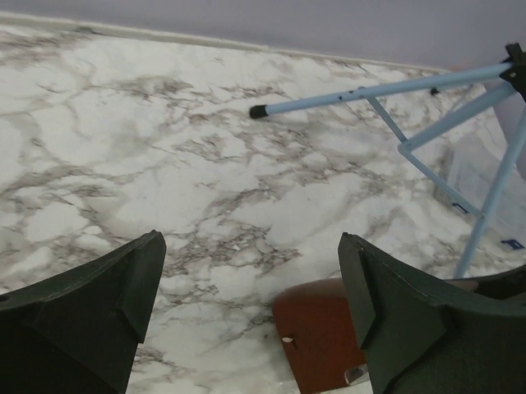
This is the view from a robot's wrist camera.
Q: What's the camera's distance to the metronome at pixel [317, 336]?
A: 322 millimeters
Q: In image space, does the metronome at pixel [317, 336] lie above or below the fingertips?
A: below
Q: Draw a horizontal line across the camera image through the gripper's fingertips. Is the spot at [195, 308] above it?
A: no
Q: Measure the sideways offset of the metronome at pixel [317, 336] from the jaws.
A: right by 59 millimeters
